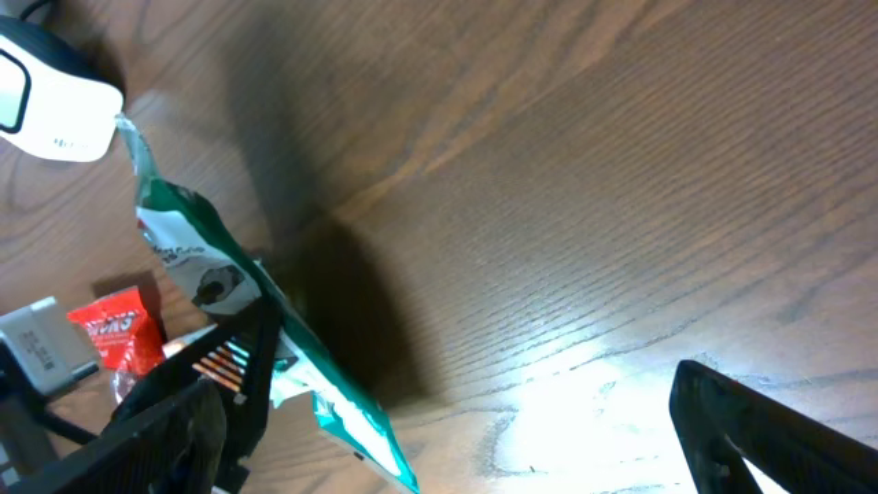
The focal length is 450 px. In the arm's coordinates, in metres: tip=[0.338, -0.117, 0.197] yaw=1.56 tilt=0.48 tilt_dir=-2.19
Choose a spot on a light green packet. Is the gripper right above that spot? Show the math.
Light green packet: pixel (224, 280)
Where the gripper would land: (565, 251)
Offset right in the image ≈ -0.181 m
Offset up in the image ≈ -0.013 m
Image right, in the arm's axes = (cos(yaw), sin(yaw)) = (cos(1.56), sin(1.56)) = (0.011, 1.000)
Image up, in the arm's axes = (-sin(yaw), cos(yaw)) = (-1.000, 0.011)
Move = offset right * image right + offset up * image up = -0.181 * (0.011, 1.000) + (-0.013) * (-1.000, 0.011) = (0.011, -0.181) m
New position = tip + move = (0.338, -0.117) + (0.011, -0.181) = (0.349, -0.298) m
Distance to move = sqrt(0.011^2 + (-0.181)^2) = 0.181 m
Lined up (within 0.02 m)? 0.181 >= 0.02, so no
